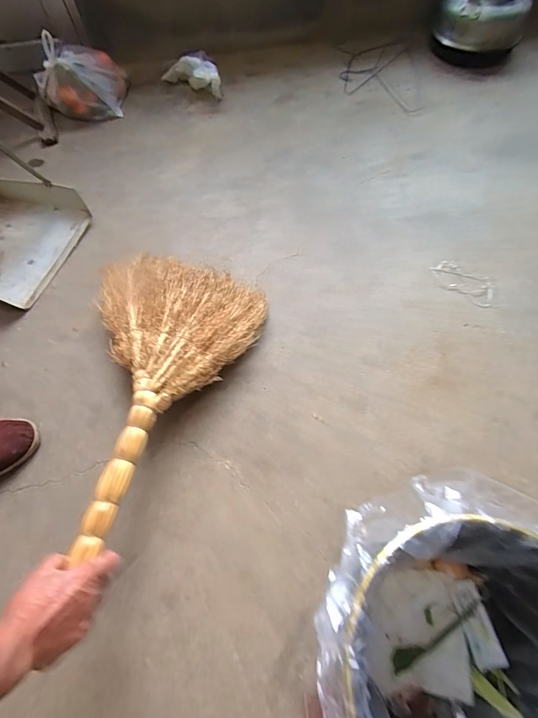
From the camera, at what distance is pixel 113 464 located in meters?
0.539

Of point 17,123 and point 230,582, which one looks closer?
point 230,582

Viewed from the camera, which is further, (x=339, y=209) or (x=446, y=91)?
(x=446, y=91)

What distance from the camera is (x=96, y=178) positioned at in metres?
0.937

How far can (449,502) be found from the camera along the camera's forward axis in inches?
14.37

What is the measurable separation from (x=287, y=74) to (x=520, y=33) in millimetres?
677

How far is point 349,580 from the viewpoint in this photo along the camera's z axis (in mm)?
346

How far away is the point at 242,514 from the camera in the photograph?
595 millimetres

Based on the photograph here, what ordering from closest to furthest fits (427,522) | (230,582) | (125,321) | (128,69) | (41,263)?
(427,522), (230,582), (125,321), (41,263), (128,69)

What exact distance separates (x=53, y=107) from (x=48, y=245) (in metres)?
0.509

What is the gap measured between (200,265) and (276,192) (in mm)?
285

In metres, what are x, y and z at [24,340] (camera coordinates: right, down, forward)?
(-0.483, -0.039, 0.743)

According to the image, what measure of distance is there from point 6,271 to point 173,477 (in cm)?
60.1

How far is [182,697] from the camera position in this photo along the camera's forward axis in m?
0.516

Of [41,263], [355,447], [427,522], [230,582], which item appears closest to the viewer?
[427,522]

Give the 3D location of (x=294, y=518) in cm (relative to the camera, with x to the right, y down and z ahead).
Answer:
(4.1, 24.7, 58.6)

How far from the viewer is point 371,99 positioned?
0.978 meters

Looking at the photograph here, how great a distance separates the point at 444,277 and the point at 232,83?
33.92 inches

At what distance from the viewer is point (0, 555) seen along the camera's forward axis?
0.586 m

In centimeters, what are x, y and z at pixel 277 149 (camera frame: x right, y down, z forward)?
(2.3, -55.2, 93.3)

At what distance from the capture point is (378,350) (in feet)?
2.282

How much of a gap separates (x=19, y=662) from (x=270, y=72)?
1.447 m
